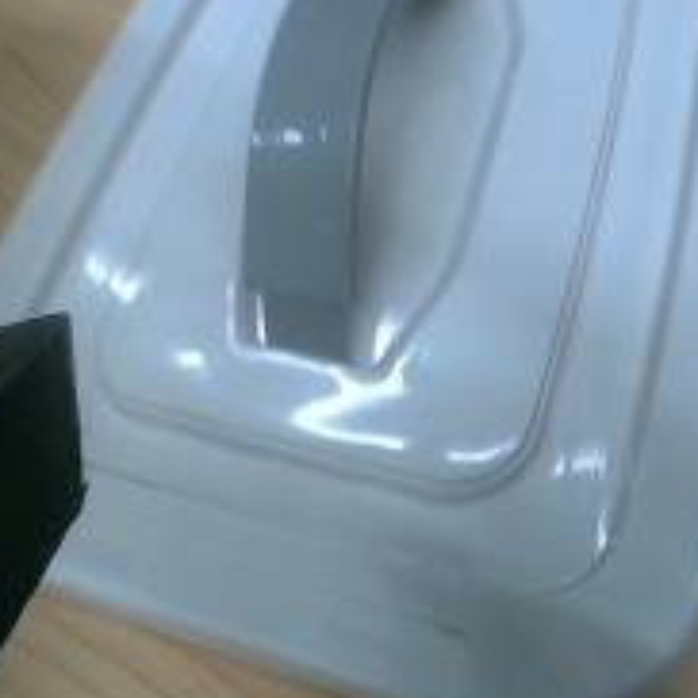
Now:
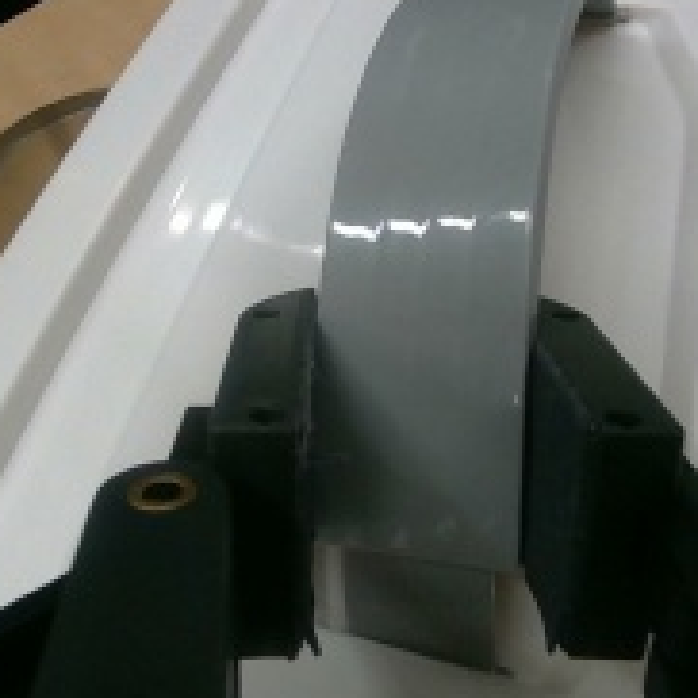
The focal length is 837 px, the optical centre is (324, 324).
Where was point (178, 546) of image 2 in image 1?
on the gripper
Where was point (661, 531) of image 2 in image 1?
on the gripper
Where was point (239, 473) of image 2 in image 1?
on the gripper
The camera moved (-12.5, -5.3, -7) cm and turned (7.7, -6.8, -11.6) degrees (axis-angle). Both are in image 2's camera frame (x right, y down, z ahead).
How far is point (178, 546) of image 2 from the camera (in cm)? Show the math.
In image 1: it moves with the camera, so can't triangulate
Estimated depth ≈ 6.3 cm
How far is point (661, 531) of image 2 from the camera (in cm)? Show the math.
In image 1: it moves with the camera, so can't triangulate
Estimated depth ≈ 7.5 cm
